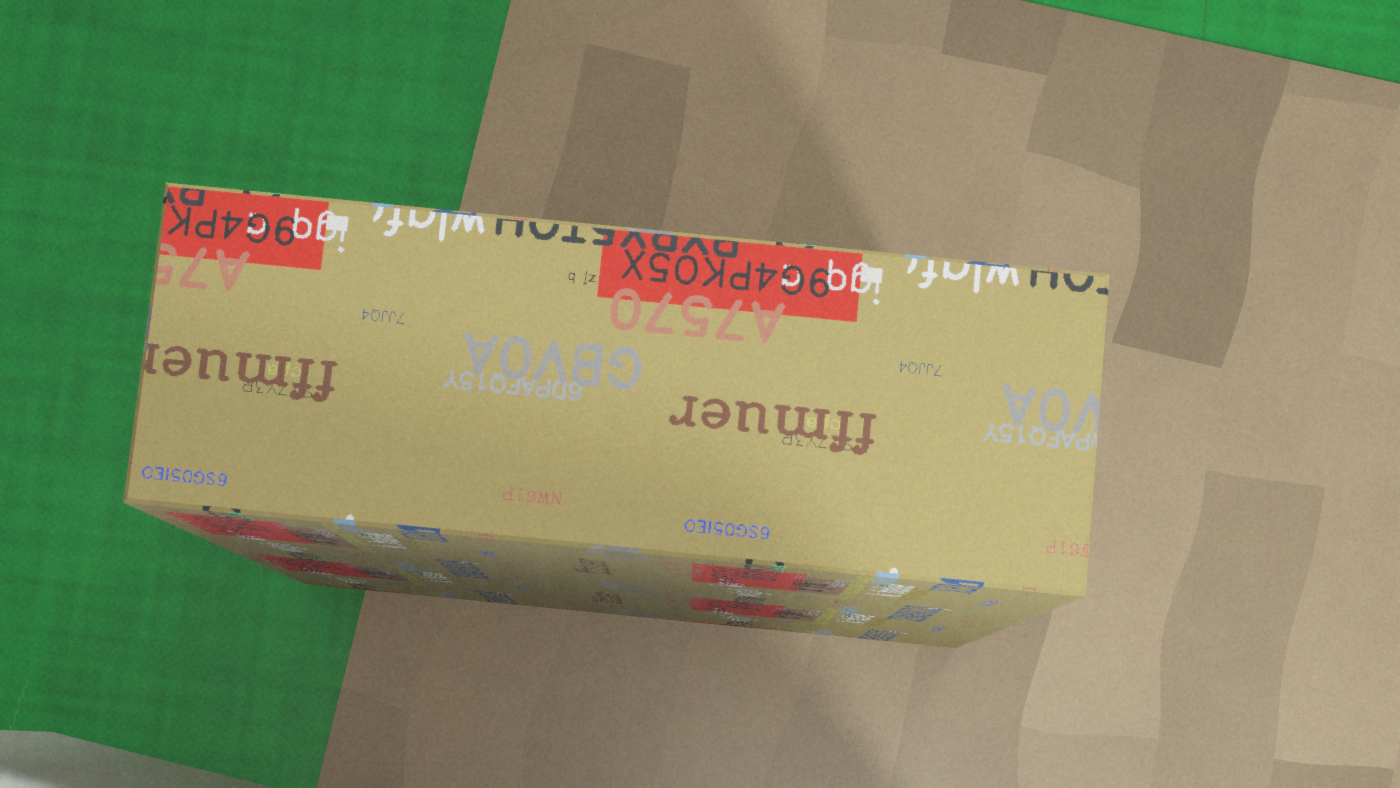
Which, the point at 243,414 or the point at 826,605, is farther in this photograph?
the point at 826,605

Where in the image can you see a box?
(620, 416)

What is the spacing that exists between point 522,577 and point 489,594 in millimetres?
78

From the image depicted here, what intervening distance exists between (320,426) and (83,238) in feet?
0.810

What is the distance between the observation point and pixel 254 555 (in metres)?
0.548

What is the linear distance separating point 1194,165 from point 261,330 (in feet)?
1.021

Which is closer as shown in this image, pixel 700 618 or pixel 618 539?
pixel 618 539

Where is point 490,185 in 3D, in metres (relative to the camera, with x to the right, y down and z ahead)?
(-0.056, -0.056, 0.661)

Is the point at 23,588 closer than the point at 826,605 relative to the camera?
No

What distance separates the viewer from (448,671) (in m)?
0.642

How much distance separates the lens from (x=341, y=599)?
25.44 inches

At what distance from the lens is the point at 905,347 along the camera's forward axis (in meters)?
0.441

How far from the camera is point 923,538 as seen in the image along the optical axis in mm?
436

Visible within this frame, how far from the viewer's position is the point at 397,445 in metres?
0.438

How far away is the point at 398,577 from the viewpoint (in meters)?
0.576

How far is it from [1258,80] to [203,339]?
0.339 meters

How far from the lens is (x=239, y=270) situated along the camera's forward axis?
0.442 meters

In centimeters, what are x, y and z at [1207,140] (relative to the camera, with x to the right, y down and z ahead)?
(13.7, -6.8, 66.4)
